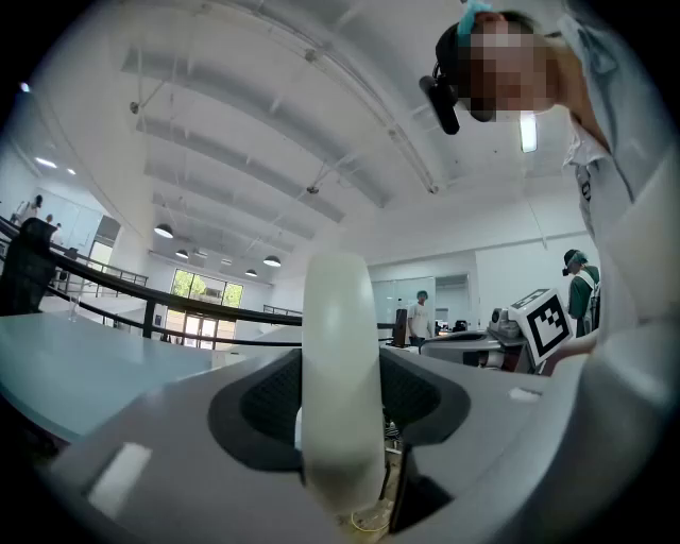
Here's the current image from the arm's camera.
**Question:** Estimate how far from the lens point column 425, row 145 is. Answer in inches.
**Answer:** 73.0 inches

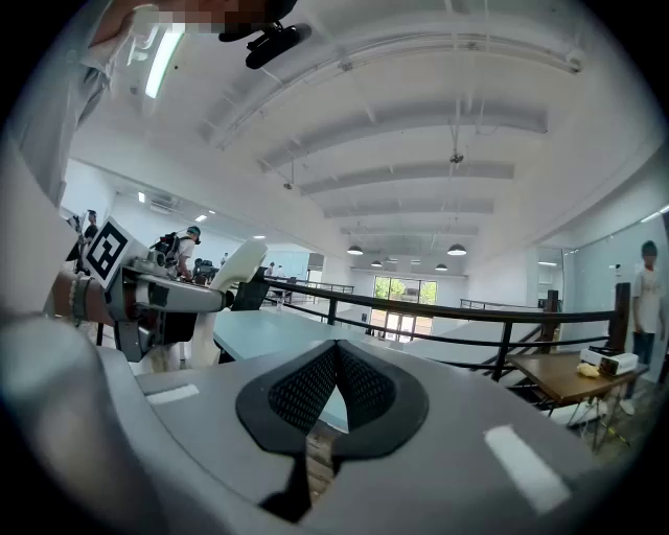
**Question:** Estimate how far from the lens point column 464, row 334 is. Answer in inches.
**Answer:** 74.9 inches

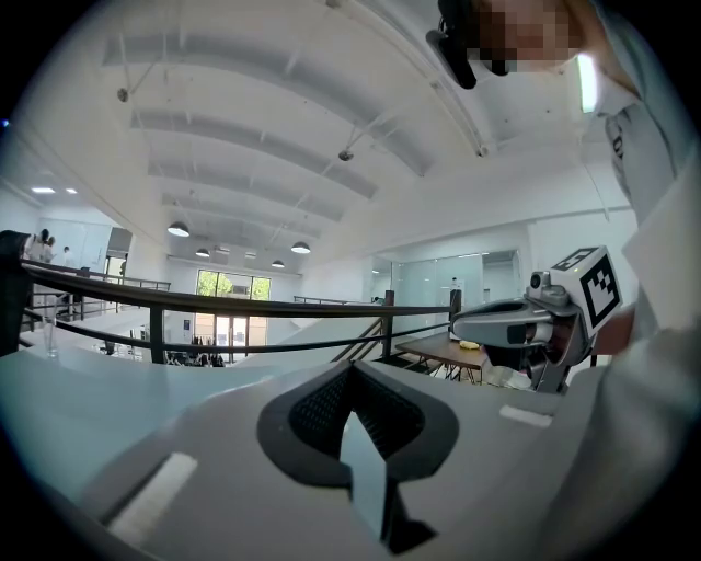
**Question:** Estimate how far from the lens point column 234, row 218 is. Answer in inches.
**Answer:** 177.0 inches

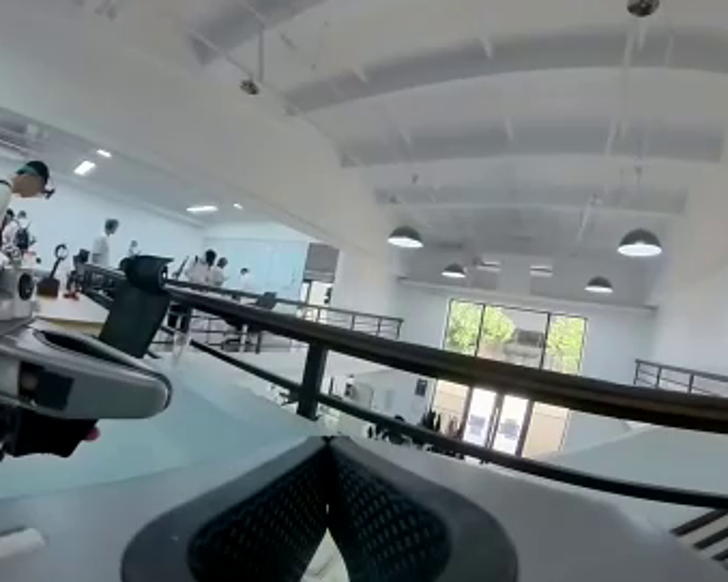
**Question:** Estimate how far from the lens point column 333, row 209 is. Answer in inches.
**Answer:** 223.7 inches

